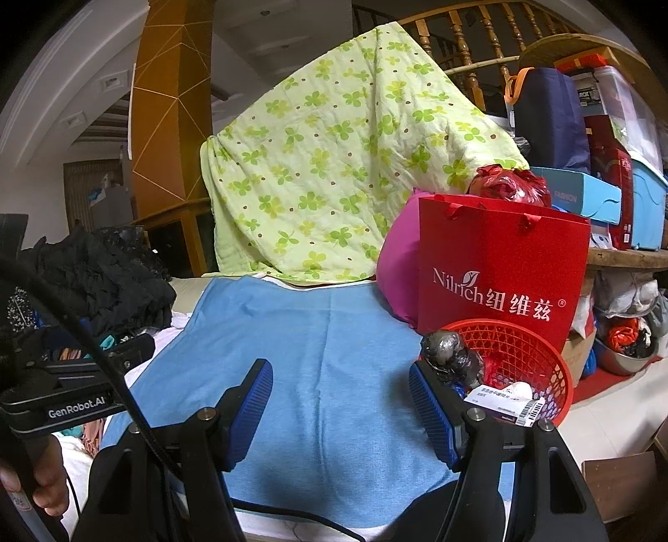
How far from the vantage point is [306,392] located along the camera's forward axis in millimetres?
467

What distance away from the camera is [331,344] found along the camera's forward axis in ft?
2.019

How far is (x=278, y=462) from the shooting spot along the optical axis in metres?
0.315

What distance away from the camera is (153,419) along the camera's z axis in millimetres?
388

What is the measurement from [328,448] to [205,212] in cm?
131.7

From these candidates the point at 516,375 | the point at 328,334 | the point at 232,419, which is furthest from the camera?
the point at 328,334

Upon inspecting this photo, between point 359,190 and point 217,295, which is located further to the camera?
point 359,190

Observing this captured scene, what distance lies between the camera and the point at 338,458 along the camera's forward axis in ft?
1.036

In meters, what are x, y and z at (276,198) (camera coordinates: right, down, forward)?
(-0.288, -0.371, 1.231)

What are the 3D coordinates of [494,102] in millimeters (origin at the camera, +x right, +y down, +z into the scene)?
(955, -1053, 1055)

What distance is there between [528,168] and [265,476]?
987 mm

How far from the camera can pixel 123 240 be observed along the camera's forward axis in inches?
36.35

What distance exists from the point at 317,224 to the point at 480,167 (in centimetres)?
82.7

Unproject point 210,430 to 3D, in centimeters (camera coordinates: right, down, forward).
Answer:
(-4.6, 5.8, 7.2)

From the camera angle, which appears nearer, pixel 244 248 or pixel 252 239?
pixel 252 239

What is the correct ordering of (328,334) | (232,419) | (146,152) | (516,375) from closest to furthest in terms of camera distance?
(232,419)
(516,375)
(328,334)
(146,152)

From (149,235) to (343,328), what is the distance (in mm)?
1229

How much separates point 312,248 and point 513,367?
981 millimetres

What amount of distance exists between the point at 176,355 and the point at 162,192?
90.1cm

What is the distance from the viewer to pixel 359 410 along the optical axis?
405 mm

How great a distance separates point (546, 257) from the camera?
29.4cm

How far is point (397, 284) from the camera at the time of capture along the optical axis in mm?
698

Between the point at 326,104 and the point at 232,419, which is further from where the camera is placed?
the point at 326,104
